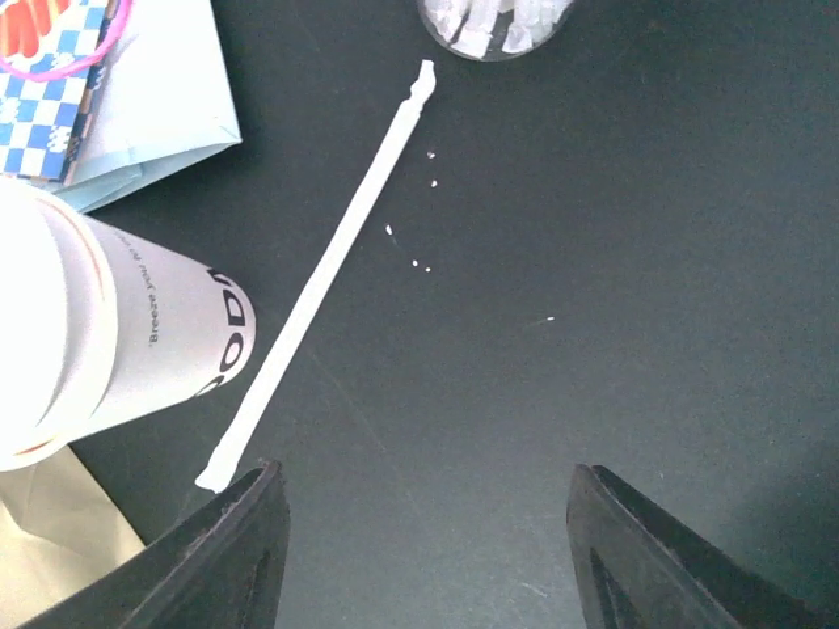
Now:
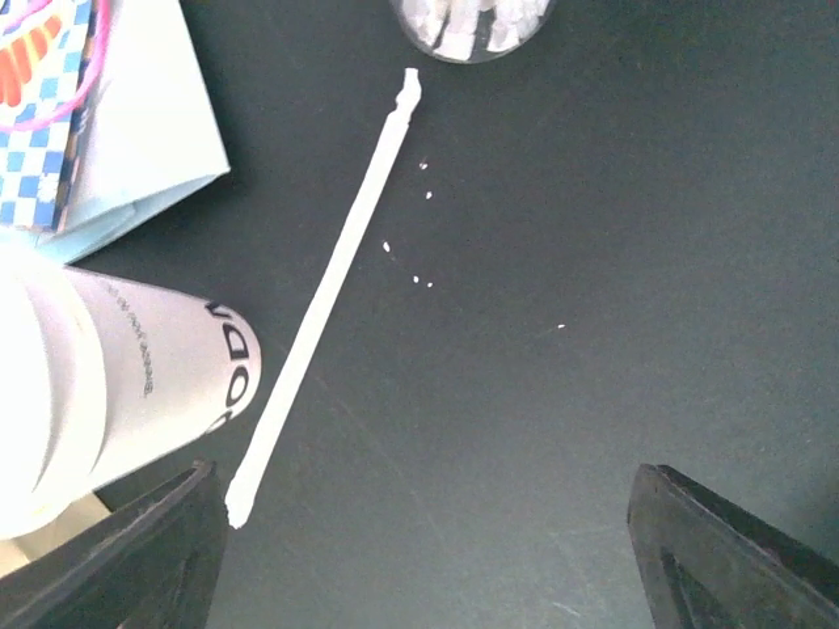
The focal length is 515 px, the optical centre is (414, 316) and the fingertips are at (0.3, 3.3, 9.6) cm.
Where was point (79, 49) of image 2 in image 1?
[103, 5]
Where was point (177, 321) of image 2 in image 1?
[183, 282]
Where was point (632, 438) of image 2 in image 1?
[609, 429]
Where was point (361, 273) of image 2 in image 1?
[362, 253]
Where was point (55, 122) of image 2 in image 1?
[72, 76]
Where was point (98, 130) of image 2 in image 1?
[113, 89]
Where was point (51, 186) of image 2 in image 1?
[62, 139]
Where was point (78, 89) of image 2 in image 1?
[97, 46]
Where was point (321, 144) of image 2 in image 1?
[333, 125]
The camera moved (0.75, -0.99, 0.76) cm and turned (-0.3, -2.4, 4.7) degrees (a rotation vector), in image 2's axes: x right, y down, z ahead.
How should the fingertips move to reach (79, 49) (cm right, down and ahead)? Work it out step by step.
Match in image 1: (103, 5)
Lens distortion: small
With the camera's turn undone = (103, 5) rotated by (0.3, 2.4, -4.7) degrees = (107, 34)
Disparity in x = 107 - 79 = 28 px
Pixels from centre = 107 - 414 = -307 px
Depth = (focal length × move right - pixels from centre × move ahead) / disparity = (515 × 0.75 - (-307) × 0.76) / 28 = (386.25 - (-233.32)) / 28 = 619.57 / 28 = 22.1 cm
Right of the camera ≈ -14.6 cm
Down from the camera ≈ -11.6 cm
Offset = (right, down, depth) - fingertips = (-14.6, -11.6, 22.1) - (0.3, 3.3, 9.6) = (-14.9, -14.9, 12.5) cm
Between the fingers? no
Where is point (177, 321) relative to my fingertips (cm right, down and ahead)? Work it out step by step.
Match in image 1: (183, 282)
Lens distortion: small
With the camera's turn undone = (183, 282) rotated by (0.3, 2.4, -4.7) degrees = (206, 298)
Disparity in x = 206 - 177 = 29 px
Pixels from centre = 206 - 414 = -208 px
Depth = (focal length × move right - pixels from centre × move ahead) / disparity = (515 × 0.75 - (-208) × 0.76) / 29 = (386.25 - (-158.08)) / 29 = 544.33 / 29 = 18.8 cm
Right of the camera = (x - centre x) × depth / focal length = (177 - 414) × 18.8 / 515 = -8.7 cm
Down from the camera = (y - centre y) × depth / focal length = (321 - 316) × 18.8 / 515 = 0.2 cm
Offset = (right, down, depth) - fingertips = (-8.7, 0.2, 18.8) - (0.3, 3.3, 9.6) = (-9.0, -3.1, 9.2) cm
Between the fingers? no
